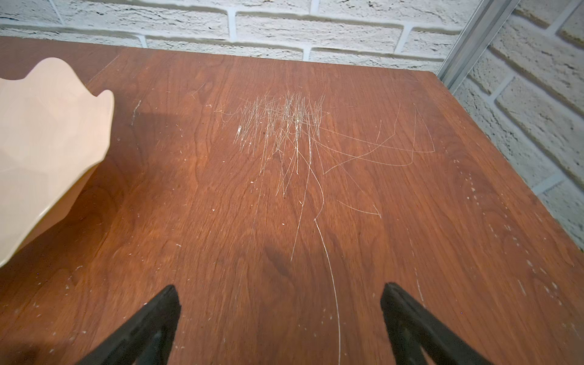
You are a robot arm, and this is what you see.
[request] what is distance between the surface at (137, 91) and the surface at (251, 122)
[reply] 185 mm
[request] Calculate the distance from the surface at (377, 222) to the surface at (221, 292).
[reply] 153 mm
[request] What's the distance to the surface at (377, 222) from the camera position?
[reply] 202 mm
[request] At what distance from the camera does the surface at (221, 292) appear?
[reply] 159 mm
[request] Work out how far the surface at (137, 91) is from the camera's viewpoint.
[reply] 310 mm
